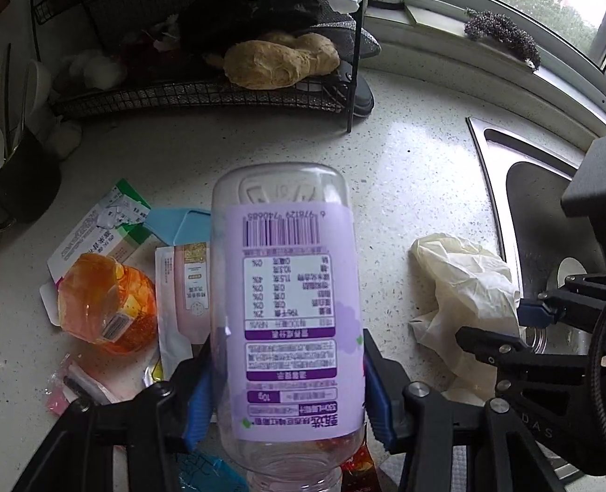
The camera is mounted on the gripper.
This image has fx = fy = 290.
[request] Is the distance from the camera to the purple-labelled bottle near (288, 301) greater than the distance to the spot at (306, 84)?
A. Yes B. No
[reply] B. No
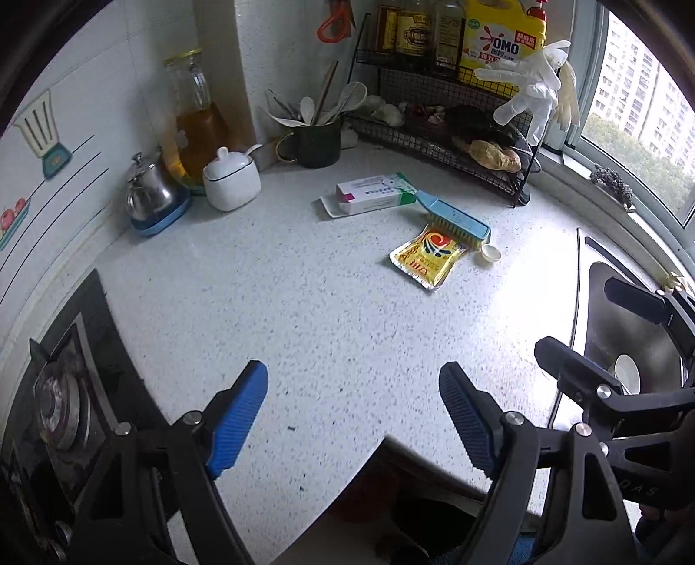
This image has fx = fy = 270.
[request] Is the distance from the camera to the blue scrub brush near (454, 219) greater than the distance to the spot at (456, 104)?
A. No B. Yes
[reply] A. No
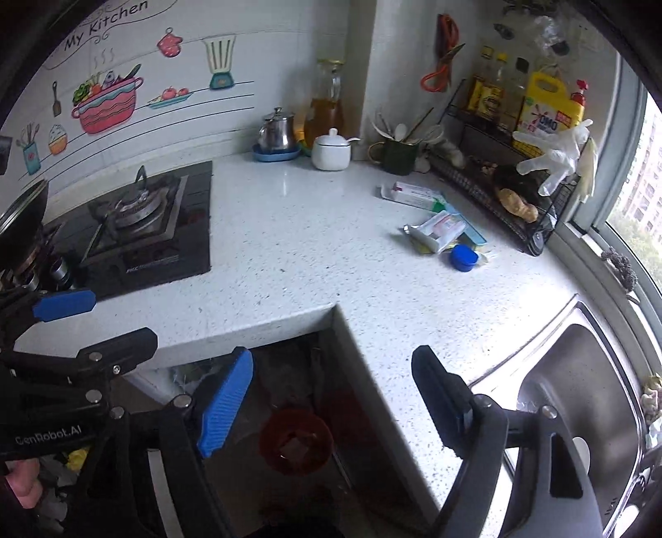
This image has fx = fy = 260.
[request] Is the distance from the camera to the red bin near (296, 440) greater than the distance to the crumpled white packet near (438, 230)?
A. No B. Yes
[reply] B. Yes
